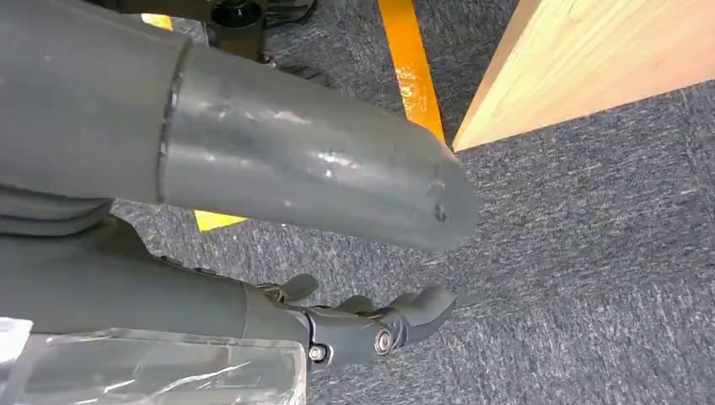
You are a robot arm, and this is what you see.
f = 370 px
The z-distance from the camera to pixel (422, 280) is 708 mm.
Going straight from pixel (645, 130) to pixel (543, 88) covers 442 mm.
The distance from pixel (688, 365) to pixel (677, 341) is 45 mm.
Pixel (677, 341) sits 638 mm from the camera.
